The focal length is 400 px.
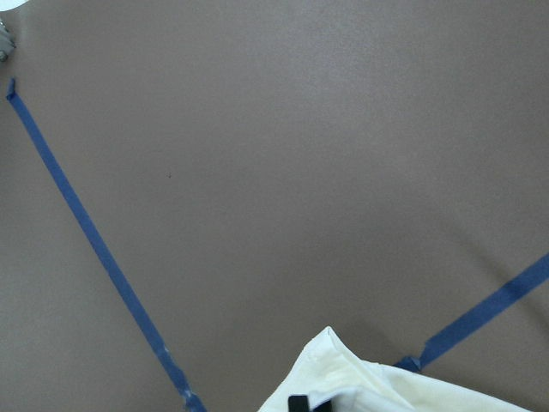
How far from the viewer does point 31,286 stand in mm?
305

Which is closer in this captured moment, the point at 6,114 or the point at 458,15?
the point at 458,15

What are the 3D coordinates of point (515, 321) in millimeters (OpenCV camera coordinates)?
(125, 61, 207)

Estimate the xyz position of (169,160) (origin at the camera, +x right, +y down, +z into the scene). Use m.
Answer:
(-0.076, -0.032, 0.284)

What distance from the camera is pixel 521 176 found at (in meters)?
0.216

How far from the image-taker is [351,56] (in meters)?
0.254

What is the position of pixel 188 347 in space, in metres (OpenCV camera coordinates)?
(-0.057, 0.093, 0.260)

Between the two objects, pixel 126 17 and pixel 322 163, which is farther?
pixel 126 17

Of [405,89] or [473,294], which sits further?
[405,89]

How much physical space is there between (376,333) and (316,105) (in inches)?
5.69

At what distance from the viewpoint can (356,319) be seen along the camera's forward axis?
231 millimetres

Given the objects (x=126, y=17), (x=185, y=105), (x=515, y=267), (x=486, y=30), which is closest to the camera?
(x=515, y=267)

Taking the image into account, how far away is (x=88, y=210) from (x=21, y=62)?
15.3 cm

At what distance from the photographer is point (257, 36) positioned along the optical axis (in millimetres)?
276

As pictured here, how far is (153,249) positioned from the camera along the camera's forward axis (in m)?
0.278

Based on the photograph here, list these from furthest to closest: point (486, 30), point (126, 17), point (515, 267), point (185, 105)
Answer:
1. point (126, 17)
2. point (185, 105)
3. point (486, 30)
4. point (515, 267)

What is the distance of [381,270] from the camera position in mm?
231

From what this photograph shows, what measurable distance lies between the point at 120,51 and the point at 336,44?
170 mm

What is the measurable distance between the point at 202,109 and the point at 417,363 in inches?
8.33

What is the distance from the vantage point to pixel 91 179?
30.2cm

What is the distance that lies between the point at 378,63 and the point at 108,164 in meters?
0.206

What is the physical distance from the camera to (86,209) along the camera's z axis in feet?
0.983

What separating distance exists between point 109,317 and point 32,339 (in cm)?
7.1
